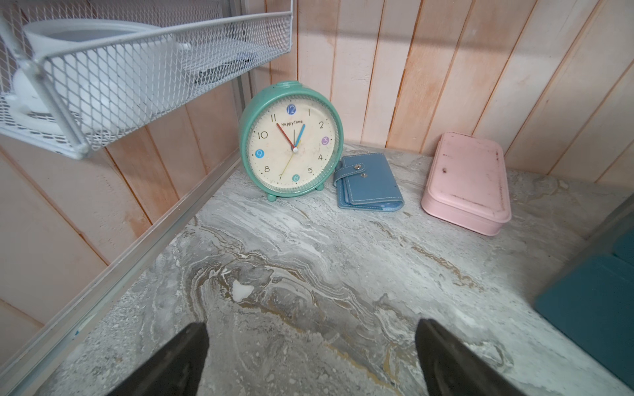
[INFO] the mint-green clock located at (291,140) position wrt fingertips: Left by 0.9 inches, up by 1.2 inches, forward by 7.9 inches
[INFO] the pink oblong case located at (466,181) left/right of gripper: Right
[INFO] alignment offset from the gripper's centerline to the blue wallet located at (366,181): Right by 2.9 inches, down by 1.0 inches
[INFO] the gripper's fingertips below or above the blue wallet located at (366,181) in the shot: Below
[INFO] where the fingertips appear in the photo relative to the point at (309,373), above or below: Above
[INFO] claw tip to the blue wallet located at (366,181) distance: 9.1 inches
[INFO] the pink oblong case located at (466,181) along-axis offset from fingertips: 7.9 inches
